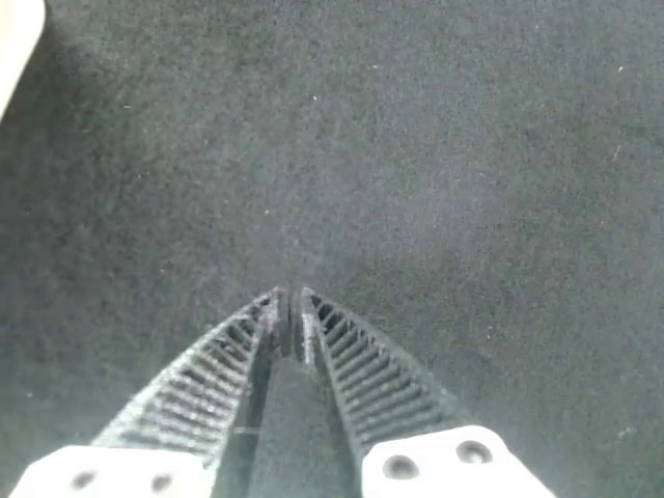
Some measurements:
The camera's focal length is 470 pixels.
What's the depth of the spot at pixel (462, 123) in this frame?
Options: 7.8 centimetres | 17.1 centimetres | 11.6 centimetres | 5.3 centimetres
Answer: 17.1 centimetres
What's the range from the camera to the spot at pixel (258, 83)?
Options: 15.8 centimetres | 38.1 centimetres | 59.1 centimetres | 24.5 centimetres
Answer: 15.8 centimetres
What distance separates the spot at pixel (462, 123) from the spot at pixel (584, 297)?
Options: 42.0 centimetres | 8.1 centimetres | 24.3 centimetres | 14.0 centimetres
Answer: 8.1 centimetres
